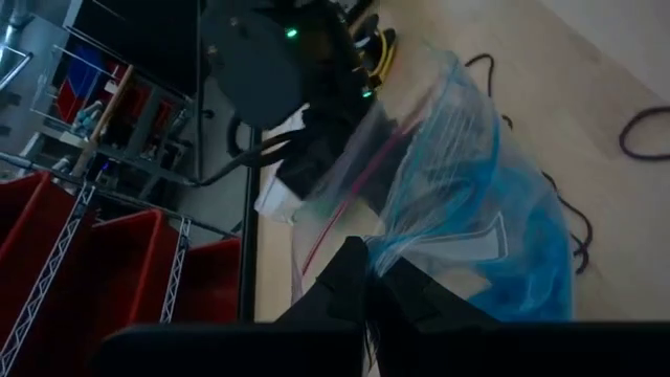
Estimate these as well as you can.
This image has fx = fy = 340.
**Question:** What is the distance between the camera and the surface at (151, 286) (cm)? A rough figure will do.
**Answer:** 106

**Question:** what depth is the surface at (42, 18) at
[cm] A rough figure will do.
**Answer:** 355

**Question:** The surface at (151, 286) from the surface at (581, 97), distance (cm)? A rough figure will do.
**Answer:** 118

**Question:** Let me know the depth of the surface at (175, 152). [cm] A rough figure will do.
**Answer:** 385

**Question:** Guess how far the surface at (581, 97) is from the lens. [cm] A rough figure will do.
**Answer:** 25

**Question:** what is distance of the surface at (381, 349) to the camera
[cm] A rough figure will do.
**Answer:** 8

